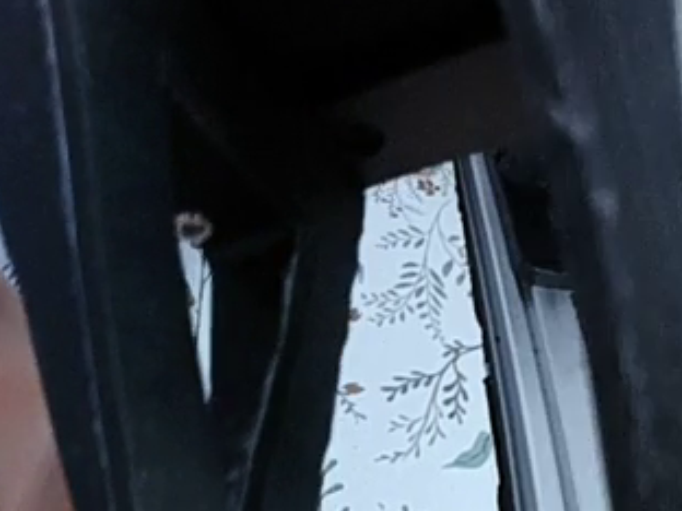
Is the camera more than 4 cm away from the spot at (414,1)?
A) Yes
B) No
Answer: A
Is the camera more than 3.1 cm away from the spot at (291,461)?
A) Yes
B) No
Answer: A
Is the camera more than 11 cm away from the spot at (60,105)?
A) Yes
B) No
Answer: B
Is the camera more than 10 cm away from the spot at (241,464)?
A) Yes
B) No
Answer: B
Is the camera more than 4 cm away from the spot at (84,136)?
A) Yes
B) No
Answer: A
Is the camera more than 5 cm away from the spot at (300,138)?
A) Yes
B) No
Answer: A
